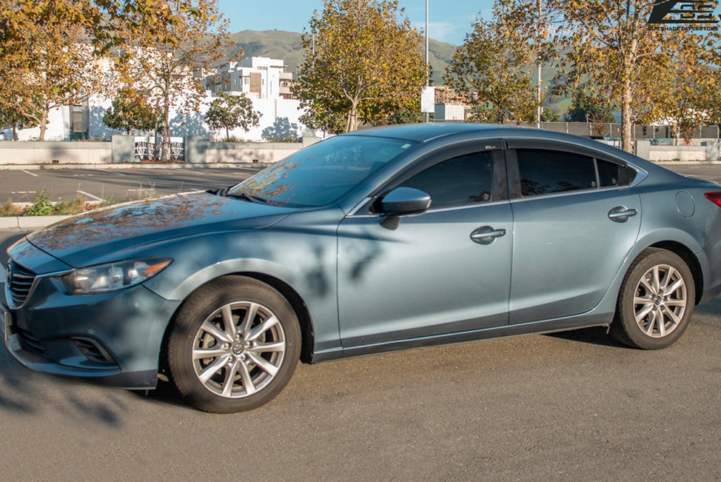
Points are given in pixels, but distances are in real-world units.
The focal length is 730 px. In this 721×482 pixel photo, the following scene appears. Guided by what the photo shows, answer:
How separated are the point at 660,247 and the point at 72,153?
3202 cm

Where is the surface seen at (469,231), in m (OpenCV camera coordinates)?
(0.67, -0.06, 4.50)

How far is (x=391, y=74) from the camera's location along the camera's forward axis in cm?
3335

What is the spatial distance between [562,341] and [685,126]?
56.7 m

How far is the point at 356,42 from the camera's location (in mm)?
31943

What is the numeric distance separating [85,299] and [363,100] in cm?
3241

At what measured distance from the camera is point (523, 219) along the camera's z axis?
184 inches

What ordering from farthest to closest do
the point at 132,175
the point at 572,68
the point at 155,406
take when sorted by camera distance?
the point at 132,175, the point at 572,68, the point at 155,406

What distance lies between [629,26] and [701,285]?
1525 cm

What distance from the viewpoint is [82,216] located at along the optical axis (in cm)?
486

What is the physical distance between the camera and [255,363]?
4058mm

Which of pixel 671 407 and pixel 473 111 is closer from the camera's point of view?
pixel 671 407

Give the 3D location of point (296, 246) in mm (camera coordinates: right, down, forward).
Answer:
(-357, 29, 4086)

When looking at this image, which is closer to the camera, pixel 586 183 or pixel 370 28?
pixel 586 183

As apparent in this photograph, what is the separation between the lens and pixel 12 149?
3176cm

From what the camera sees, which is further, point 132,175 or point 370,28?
point 370,28

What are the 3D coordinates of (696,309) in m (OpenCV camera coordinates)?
(3.04, 0.62, 6.54)

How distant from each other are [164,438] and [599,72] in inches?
705

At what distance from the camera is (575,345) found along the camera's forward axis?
5443 mm

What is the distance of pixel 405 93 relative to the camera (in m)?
34.7

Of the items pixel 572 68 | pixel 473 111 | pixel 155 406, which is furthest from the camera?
pixel 473 111

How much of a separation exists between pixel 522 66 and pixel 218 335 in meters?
27.9

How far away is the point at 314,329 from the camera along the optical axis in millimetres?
4149
